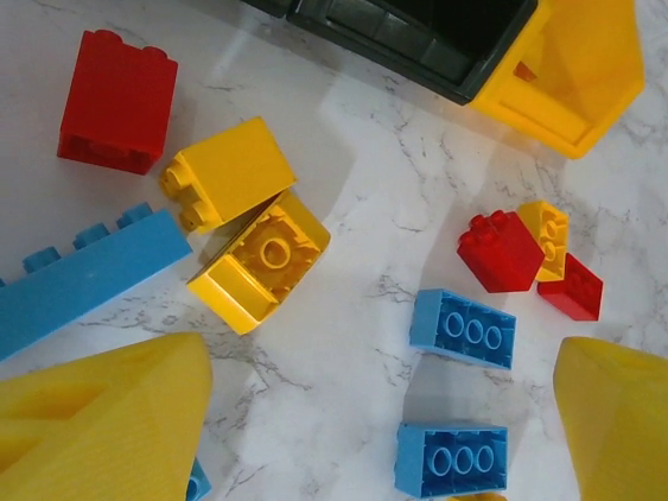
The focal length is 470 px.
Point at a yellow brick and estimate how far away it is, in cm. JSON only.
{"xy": [228, 173], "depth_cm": 18.2}
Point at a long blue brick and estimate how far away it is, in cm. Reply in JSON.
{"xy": [62, 287], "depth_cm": 14.3}
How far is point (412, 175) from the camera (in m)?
0.282
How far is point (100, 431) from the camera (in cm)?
6.1
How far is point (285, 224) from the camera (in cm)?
20.4
